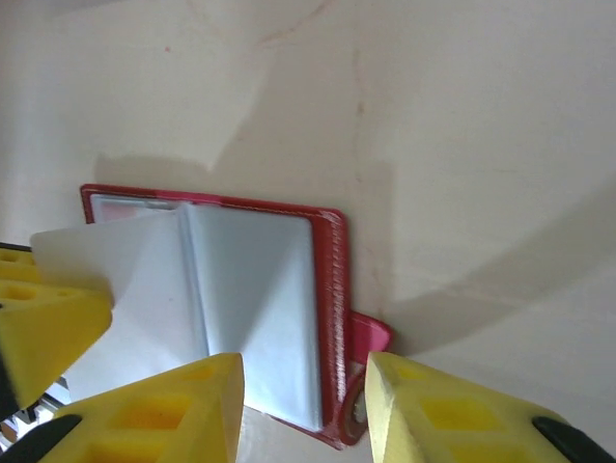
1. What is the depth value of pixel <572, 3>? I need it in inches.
Approximately 3.8 in.
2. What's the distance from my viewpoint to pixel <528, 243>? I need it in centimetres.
About 11.7 cm from the camera.
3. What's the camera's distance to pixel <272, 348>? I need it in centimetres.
Somewhere near 17.1 cm.
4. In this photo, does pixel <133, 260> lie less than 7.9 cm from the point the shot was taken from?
no
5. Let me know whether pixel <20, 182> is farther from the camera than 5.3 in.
yes
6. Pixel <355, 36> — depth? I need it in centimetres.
Approximately 12.6 cm.
